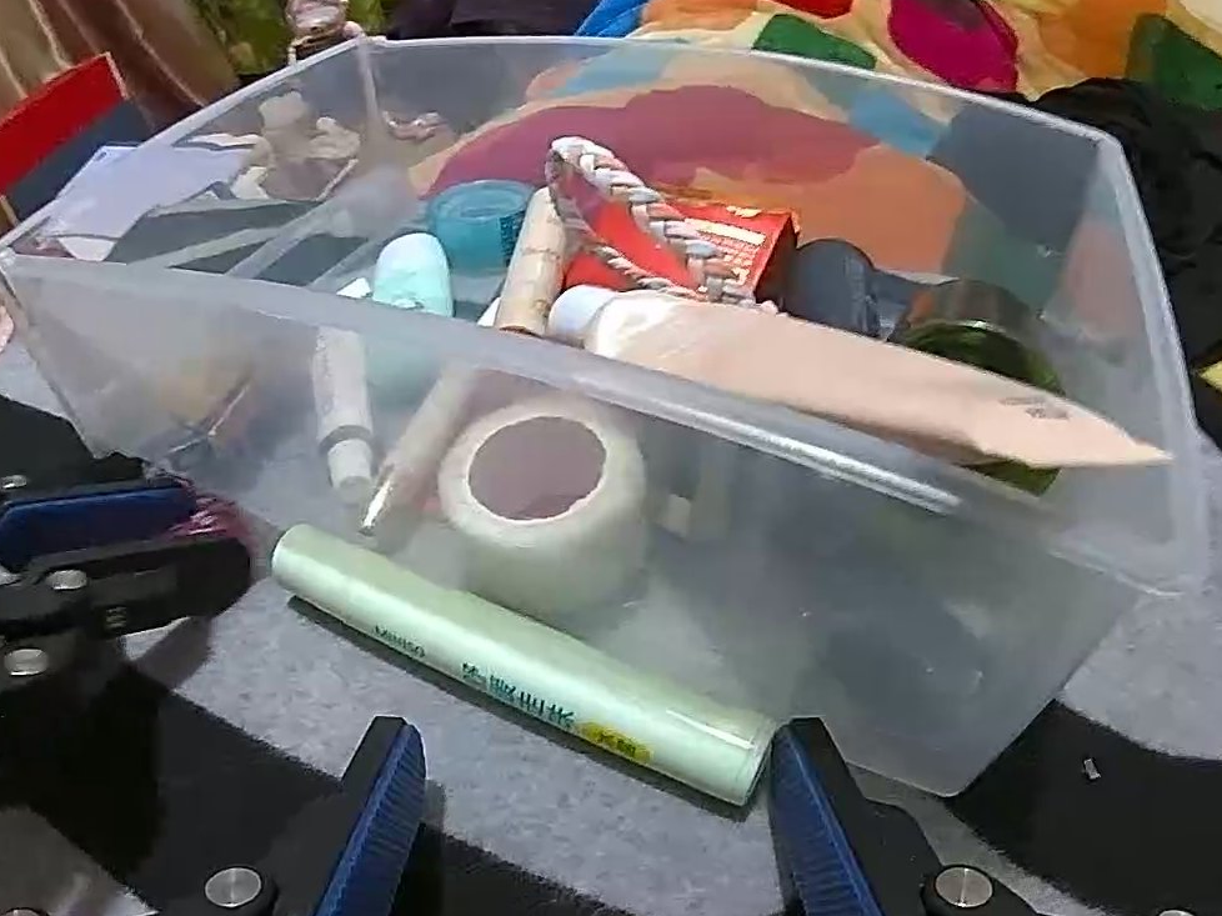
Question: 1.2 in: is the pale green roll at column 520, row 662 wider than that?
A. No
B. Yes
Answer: A

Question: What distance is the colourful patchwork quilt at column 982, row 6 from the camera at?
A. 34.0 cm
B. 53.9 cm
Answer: B

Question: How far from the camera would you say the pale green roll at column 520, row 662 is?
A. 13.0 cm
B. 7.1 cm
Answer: A

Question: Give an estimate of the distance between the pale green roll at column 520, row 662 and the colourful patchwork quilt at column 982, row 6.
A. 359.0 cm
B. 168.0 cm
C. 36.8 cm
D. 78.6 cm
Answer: D

